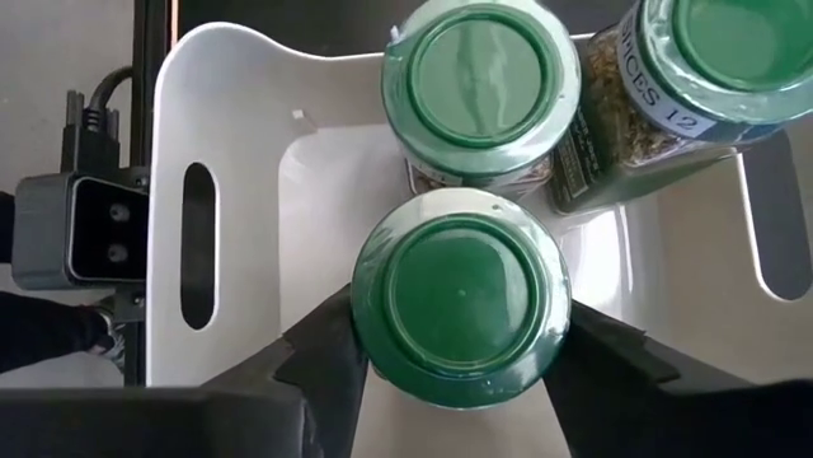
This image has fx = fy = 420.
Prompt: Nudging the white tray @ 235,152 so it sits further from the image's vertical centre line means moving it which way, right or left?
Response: left

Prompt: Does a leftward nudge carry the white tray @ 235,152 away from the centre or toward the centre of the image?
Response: away from the centre

